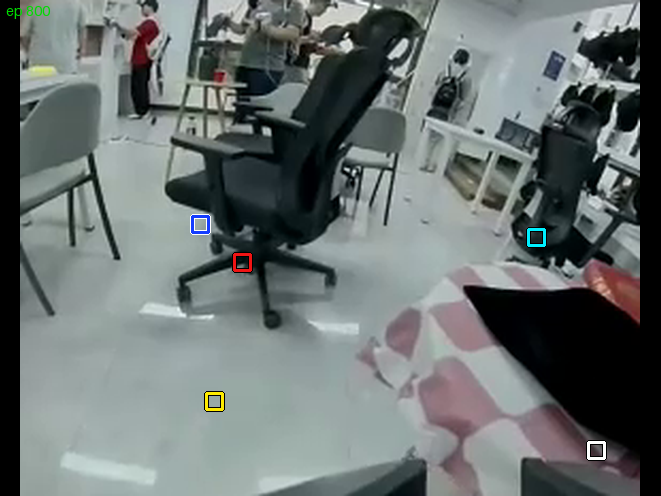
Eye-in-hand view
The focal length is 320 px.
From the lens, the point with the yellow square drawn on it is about 1.00 m away.
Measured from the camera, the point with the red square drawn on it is 1.45 m away.
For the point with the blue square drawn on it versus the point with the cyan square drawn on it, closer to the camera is the point with the cyan square drawn on it.
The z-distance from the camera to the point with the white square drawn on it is 0.19 m.
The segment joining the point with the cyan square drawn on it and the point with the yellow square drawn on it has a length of 1.60 m.
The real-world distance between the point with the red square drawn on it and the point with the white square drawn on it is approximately 1.41 m.
